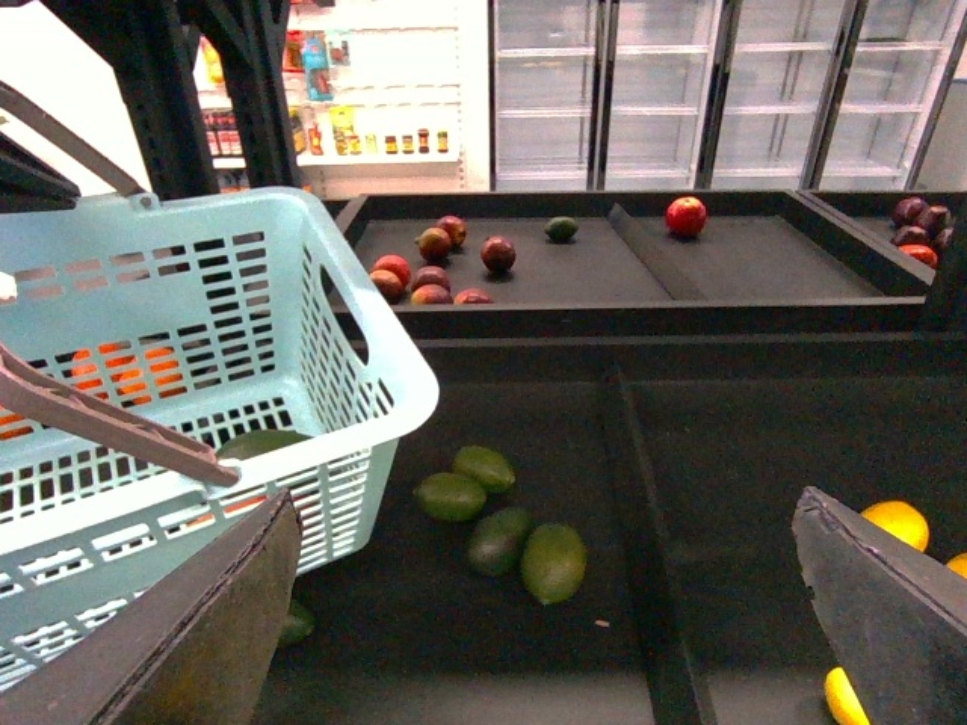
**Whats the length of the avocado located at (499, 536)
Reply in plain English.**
around 7.8 cm

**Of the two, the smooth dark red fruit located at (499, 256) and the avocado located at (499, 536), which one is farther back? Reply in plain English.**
The smooth dark red fruit is farther.

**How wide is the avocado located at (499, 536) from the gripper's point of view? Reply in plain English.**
The avocado located at (499, 536): about 5.3 cm.

